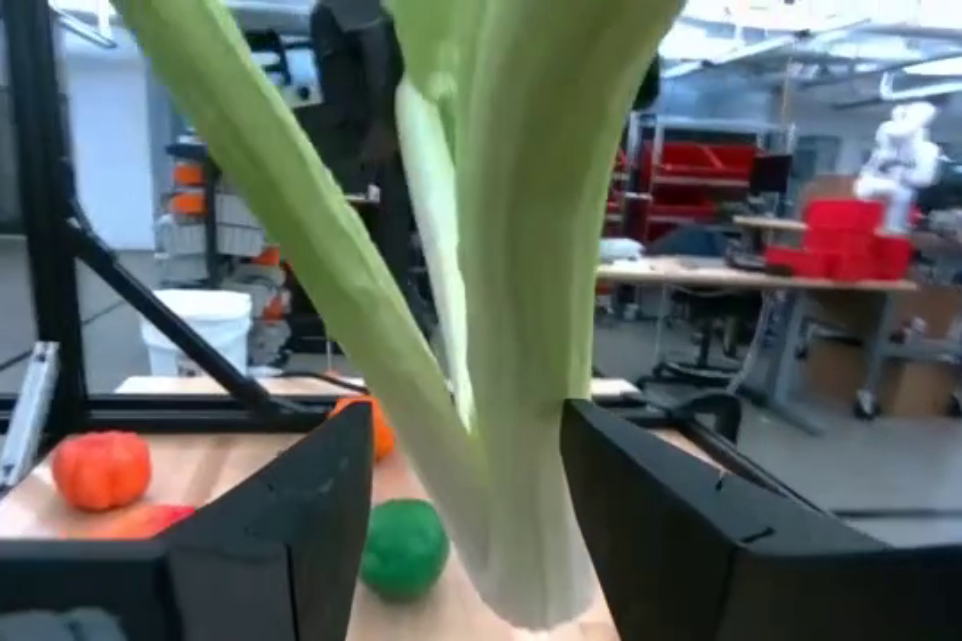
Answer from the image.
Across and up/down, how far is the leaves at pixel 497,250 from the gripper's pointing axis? right by 0.6 centimetres; up by 3.1 centimetres
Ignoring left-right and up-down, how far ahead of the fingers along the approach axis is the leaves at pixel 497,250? 1.0 centimetres
